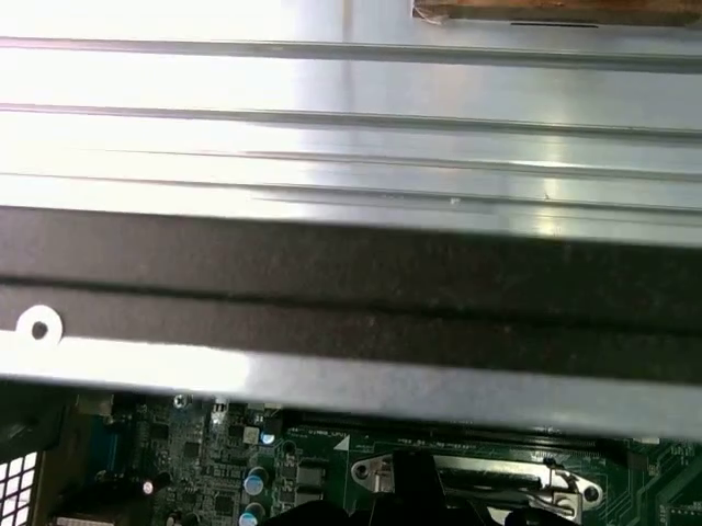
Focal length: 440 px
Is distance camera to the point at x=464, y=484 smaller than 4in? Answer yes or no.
no
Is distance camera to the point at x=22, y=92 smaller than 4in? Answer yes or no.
no
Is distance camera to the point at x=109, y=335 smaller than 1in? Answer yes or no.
no
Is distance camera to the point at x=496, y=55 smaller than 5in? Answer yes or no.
no
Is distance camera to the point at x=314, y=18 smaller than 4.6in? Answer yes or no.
no
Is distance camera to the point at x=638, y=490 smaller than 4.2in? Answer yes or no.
no
